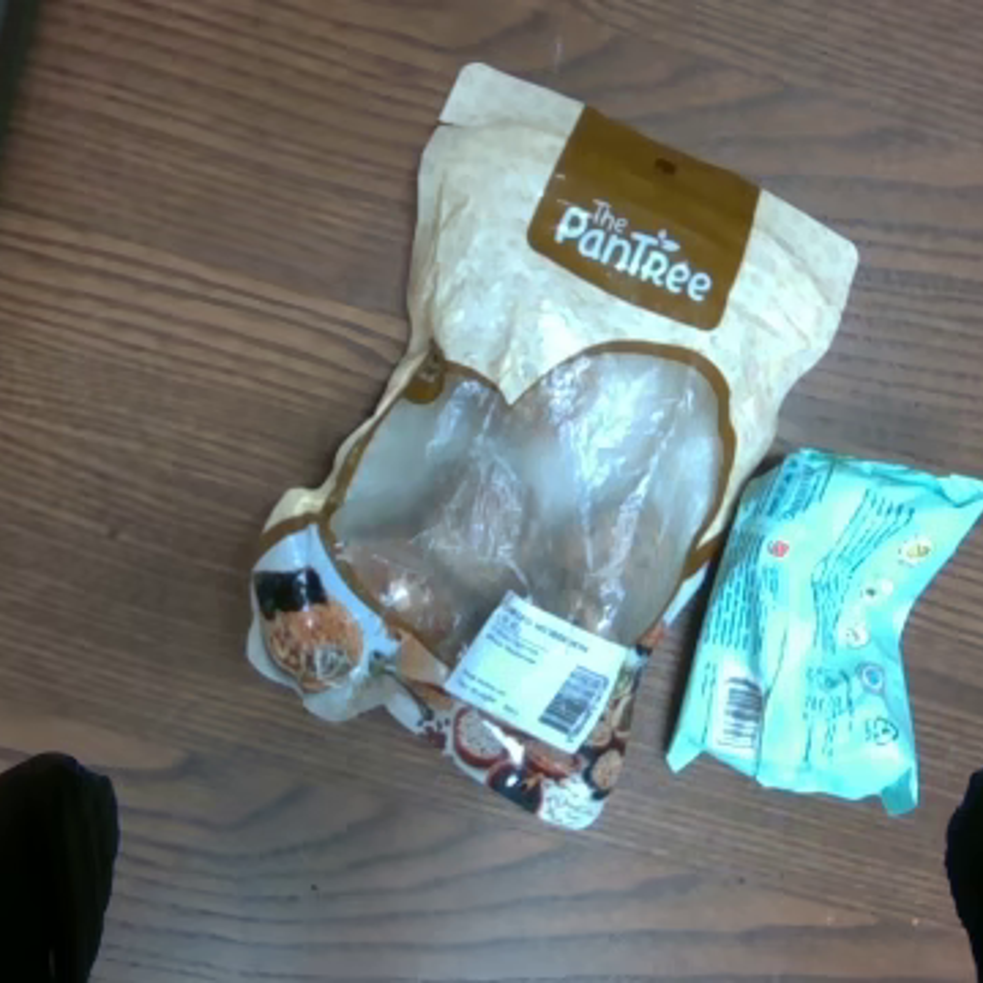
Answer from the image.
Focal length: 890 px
Input: As a shutter curtain closes across the frame starting from the left, which is hidden last, the teal packet at pixel (853, 528) or the beige snack pouch?
Output: the teal packet
Input: From the camera's view, which side of the beige snack pouch should I push, left or right, to slide it away from the teal packet at pixel (853, 528)?
Output: right
